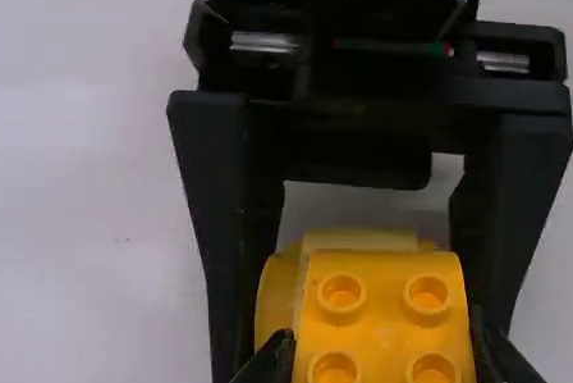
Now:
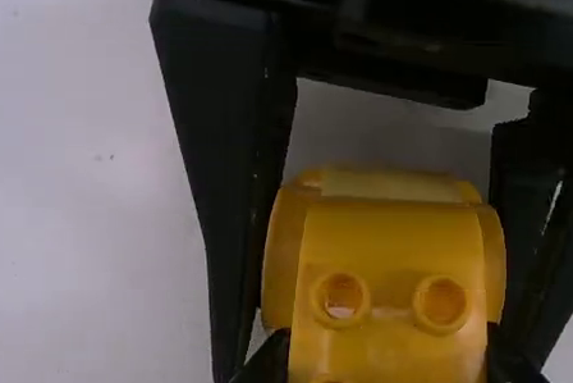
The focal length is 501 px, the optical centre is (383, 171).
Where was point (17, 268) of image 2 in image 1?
[44, 343]
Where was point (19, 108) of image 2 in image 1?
[63, 225]
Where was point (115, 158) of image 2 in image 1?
[132, 254]
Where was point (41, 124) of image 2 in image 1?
[78, 236]
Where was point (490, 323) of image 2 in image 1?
on the gripper
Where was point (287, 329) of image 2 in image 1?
on the gripper
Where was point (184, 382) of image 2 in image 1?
out of view
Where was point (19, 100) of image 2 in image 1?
[63, 220]
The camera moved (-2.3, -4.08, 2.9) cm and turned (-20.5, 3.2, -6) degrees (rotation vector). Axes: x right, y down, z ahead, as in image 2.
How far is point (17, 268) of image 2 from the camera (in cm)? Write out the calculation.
Match in image 1: (44, 343)
Lens distortion: small
With the camera's turn undone = (44, 343) rotated by (20.5, -3.2, 6) degrees = (11, 124)
Shift in y = 124 - 268 = -144 px
Pixels from centre = 124 - 171 = -47 px
Depth = (focal length · move down - pixels from centre · move ahead) / shift = (501 · (-4.08) - (-47) · 2.9) / (-144) = (-2044.08 - (-136.3)) / (-144) = -1907.78 / (-144) = 13.2 cm
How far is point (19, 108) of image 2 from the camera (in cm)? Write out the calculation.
Match in image 1: (63, 225)
Lens distortion: small
With the camera's turn undone = (63, 225) rotated by (20.5, -3.2, 6) degrees = (14, 3)
Shift in y = 3 - 108 = -105 px
Pixels from centre = 3 - 171 = -168 px
Depth = (focal length · move down - pixels from centre · move ahead) / shift = (501 · (-4.08) - (-168) · 2.9) / (-105) = (-2044.08 - (-487.2)) / (-105) = -1556.88 / (-105) = 14.8 cm
